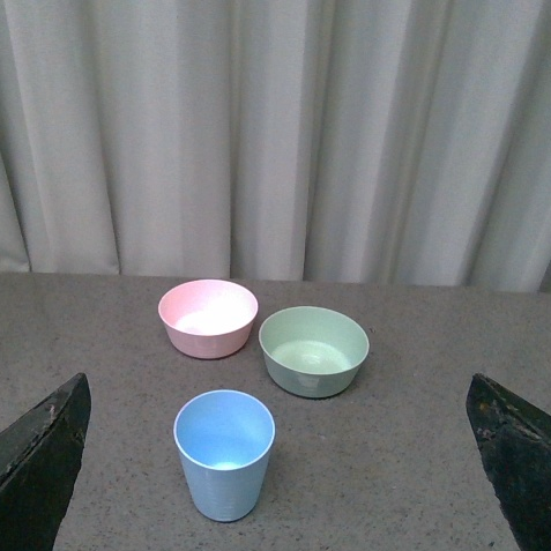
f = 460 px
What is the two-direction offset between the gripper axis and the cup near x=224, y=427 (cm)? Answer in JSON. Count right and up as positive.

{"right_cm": -1.5, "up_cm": -23.6}

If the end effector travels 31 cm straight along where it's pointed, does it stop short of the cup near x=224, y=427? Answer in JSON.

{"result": false}

